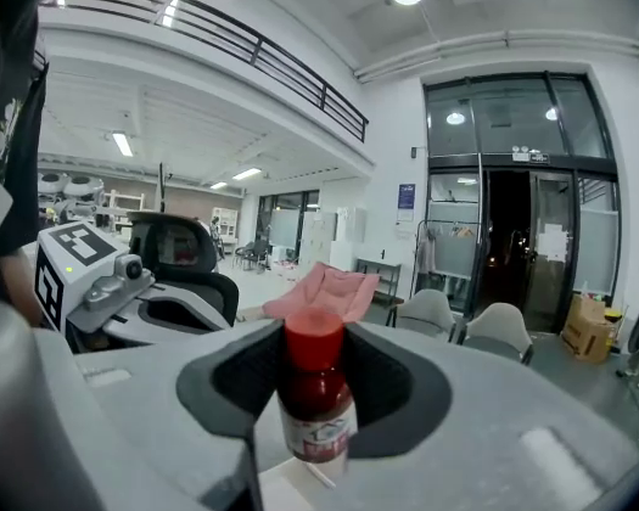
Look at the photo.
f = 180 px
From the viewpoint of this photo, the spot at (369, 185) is 3590 mm away.
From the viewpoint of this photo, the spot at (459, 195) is 2743 mm away.
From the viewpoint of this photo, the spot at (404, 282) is 3188 mm away.
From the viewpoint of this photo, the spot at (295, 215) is 5535 mm away.
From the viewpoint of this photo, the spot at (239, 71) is 1237 mm away.
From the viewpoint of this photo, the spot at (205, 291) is 452 mm away.
